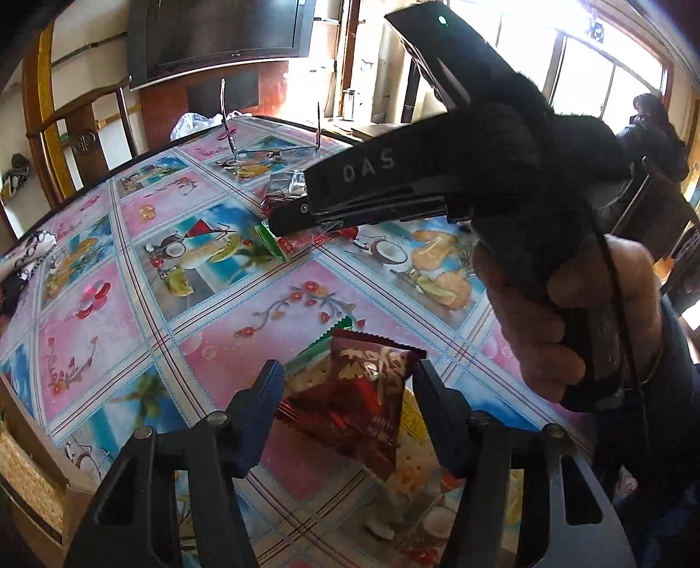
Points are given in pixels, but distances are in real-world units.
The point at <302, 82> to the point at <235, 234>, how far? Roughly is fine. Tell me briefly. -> Straight line: 2097 mm.
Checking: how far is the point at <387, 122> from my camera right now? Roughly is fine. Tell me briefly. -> The camera is 2416 mm from the point at <387, 122>.
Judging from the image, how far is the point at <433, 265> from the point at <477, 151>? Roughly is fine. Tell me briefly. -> 173 mm
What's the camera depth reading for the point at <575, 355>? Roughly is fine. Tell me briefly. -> Approximately 83 mm.
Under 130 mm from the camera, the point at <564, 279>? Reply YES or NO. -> YES
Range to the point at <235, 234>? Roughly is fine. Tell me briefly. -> Roughly 233 mm.
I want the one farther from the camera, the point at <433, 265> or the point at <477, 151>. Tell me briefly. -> The point at <433, 265> is further away.
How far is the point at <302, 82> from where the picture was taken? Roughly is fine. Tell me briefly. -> Close to 1584 mm.
